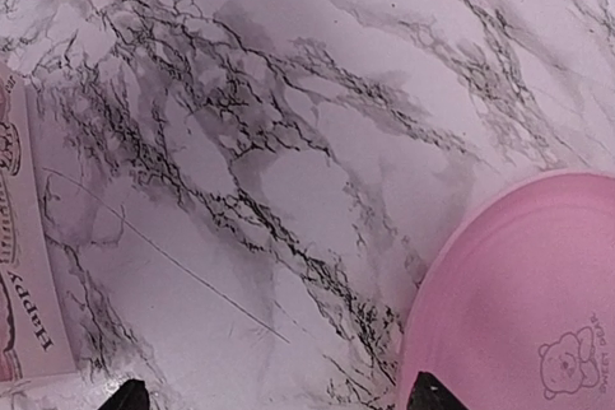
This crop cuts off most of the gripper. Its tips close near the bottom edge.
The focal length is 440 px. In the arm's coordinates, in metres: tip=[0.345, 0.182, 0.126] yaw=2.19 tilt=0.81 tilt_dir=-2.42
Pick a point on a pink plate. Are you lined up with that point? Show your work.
Pink plate: at (553, 312)
Where the gripper would land if lowered straight down: (302, 367)
Error right in the image ≈ 0.131 m
Error up in the image ≈ 0.016 m
Image right, in the arm's axes = (cos(yaw), sin(yaw)) = (cos(2.19), sin(2.19)) = (-0.580, 0.814)
Image up, in the arm's axes = (-sin(yaw), cos(yaw)) = (-0.814, -0.580)
Move = error right × image right + error up × image up = 0.131 × (-0.580, 0.814) + 0.016 × (-0.814, -0.580) = (-0.089, 0.097) m
Goal = tip + move = (0.345, 0.182) + (-0.089, 0.097) = (0.256, 0.279) m
Length of the move = √((-0.089)² + 0.097²) = 0.132 m
Lined up (within 0.02 m)? 0.132 ≥ 0.02, so no
